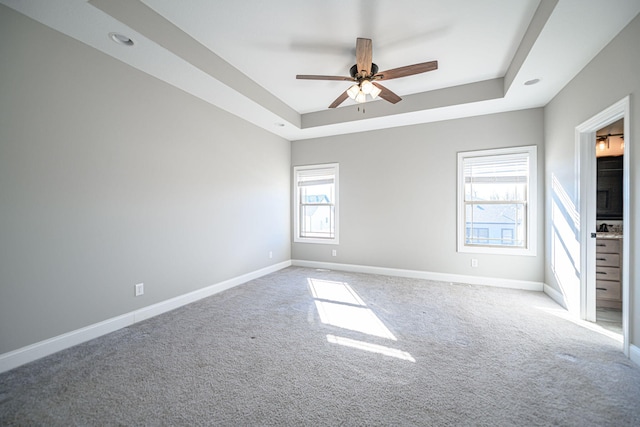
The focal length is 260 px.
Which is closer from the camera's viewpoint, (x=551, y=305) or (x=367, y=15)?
(x=367, y=15)

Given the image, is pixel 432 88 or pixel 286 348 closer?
pixel 286 348

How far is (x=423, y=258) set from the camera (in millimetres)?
4523

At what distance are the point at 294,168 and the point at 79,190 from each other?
3.71 m

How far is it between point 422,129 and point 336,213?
7.21 feet

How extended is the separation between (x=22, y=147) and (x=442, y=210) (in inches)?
198

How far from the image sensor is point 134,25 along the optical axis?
7.16ft

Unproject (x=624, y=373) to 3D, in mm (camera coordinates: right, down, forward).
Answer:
(2241, 1177, 1894)

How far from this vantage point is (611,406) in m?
1.58

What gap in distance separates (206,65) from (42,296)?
8.75ft

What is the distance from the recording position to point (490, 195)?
415 centimetres

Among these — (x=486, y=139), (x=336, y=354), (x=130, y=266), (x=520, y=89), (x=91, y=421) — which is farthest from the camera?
(x=486, y=139)

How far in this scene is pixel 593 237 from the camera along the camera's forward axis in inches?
107

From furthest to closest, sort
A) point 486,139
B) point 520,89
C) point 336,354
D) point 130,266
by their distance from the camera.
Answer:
point 486,139, point 520,89, point 130,266, point 336,354

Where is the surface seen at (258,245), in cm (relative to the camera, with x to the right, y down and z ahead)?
(-111, 58, 466)

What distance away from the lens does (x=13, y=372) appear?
75.3 inches

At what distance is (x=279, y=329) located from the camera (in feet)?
8.62

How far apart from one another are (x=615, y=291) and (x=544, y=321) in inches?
45.4

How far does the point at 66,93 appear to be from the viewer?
7.43 feet

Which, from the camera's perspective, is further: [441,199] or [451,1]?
[441,199]

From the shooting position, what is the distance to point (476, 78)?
11.5ft

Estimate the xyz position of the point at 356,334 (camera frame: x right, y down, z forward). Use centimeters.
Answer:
(36, 119, 253)

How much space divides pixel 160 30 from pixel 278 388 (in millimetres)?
3187
